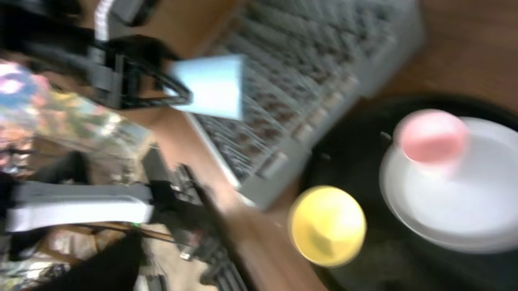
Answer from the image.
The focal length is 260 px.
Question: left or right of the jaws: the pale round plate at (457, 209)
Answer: Right

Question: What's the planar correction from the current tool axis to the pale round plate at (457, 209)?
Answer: 0.280 meters right, 0.162 meters down

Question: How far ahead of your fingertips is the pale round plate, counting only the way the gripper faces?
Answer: About 0.223 meters

